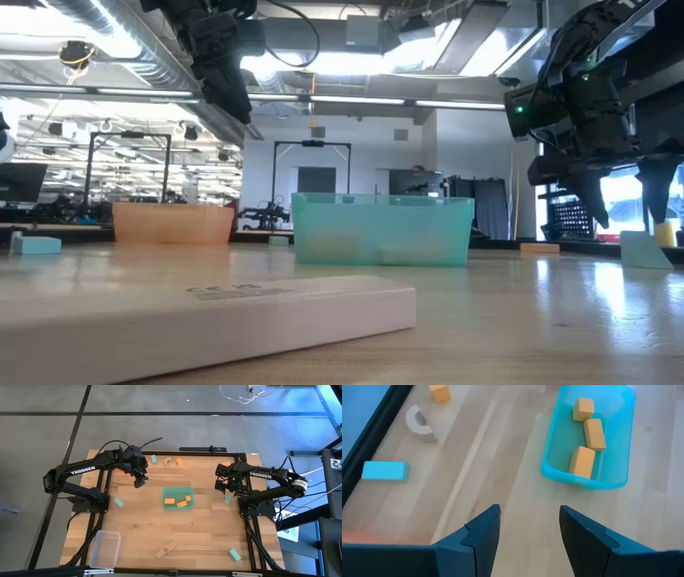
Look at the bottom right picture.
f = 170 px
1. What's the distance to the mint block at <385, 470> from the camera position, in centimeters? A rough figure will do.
Roughly 28 cm.
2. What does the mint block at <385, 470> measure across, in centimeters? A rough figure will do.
About 3 cm.
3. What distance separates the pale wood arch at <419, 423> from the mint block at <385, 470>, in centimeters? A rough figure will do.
~10 cm
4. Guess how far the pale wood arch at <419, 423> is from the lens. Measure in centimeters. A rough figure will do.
Looks like 30 cm.
